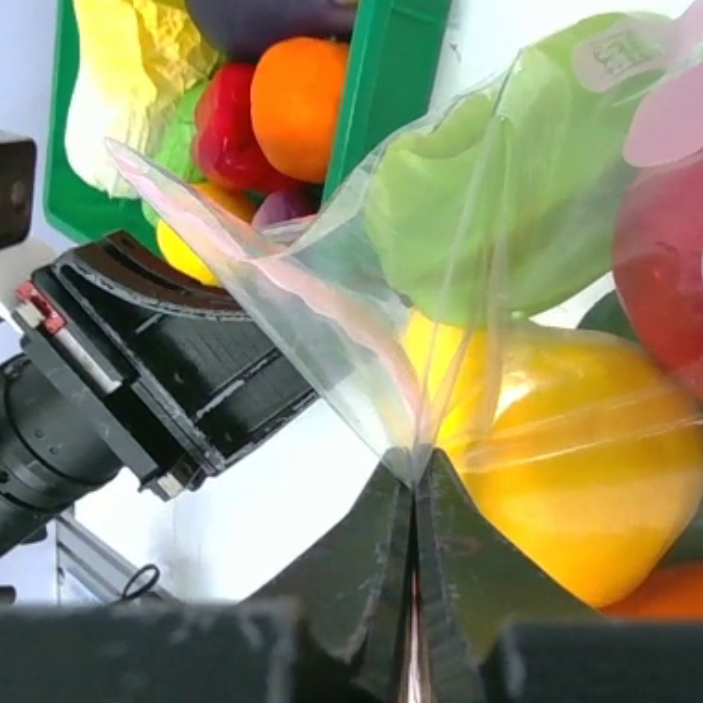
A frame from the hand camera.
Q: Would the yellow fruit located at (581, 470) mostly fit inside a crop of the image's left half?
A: no
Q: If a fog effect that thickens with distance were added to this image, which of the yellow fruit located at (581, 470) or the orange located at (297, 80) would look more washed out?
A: the orange
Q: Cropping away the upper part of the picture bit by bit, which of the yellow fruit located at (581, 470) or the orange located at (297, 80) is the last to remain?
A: the yellow fruit
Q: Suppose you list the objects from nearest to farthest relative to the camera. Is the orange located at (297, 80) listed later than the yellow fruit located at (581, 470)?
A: yes
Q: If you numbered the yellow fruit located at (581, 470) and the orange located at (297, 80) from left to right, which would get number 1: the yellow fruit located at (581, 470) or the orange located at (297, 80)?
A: the orange
